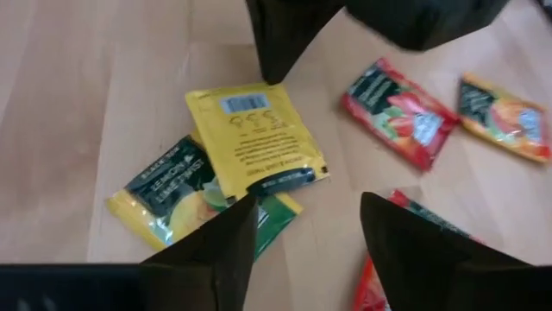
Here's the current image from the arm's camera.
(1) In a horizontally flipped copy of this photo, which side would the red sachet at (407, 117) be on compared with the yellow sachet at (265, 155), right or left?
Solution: Left
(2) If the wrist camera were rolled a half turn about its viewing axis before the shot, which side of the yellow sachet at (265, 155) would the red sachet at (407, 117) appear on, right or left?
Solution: Left
